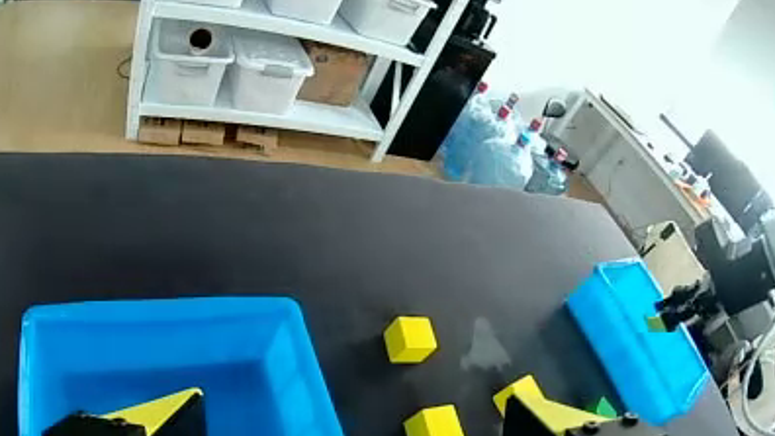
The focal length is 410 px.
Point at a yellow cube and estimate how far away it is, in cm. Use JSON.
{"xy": [410, 335], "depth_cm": 32.7}
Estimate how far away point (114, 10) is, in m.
2.04
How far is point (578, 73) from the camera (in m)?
2.63
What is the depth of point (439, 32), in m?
1.45
